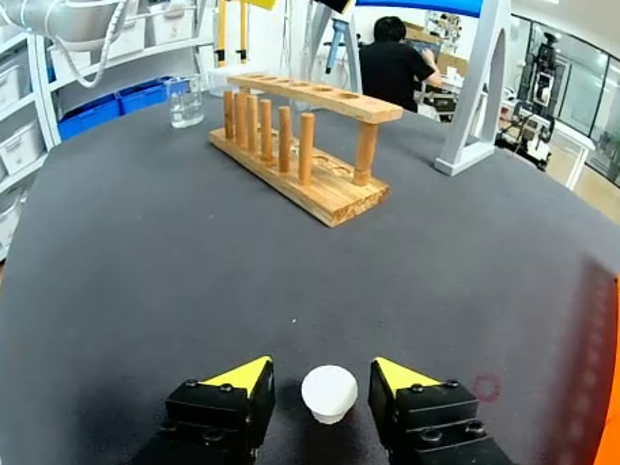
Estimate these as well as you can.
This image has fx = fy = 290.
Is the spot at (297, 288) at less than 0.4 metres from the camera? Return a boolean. true
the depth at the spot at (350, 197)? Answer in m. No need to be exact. around 0.22 metres
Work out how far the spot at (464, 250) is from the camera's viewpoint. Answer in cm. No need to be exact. around 20 centimetres
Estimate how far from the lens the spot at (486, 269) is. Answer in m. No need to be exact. around 0.18 metres
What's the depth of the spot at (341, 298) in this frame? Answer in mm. around 164 millimetres
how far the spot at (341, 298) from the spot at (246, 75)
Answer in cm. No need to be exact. around 30 centimetres
